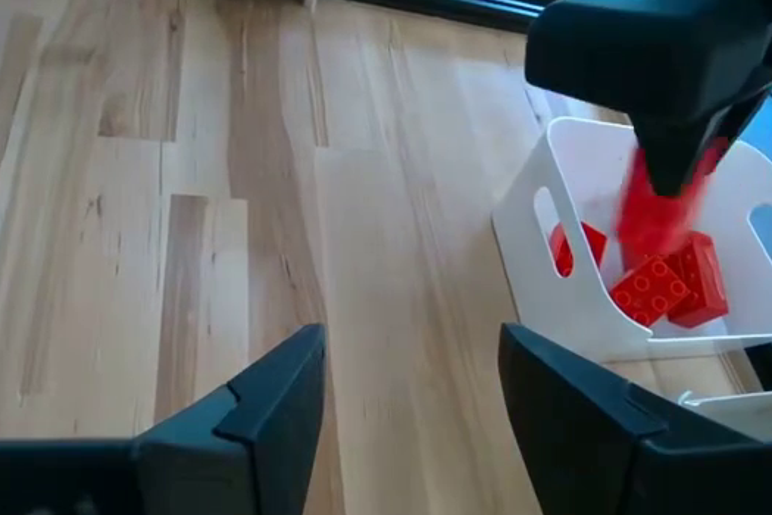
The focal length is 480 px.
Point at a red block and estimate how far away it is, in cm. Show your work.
Pixel: (649, 292)
Endpoints: (631, 270), (665, 313)
Size in the image = sqrt((665 - 631)^2 + (313 - 270)^2) = 55 px
Actual size: about 3.7 cm
Distance from the camera = focal length * actual size / size in the image = 480 * 3.7 / 55 = 32.3 cm
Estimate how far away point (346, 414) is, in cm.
25.1
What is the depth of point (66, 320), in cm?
23.2
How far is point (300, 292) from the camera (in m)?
0.276
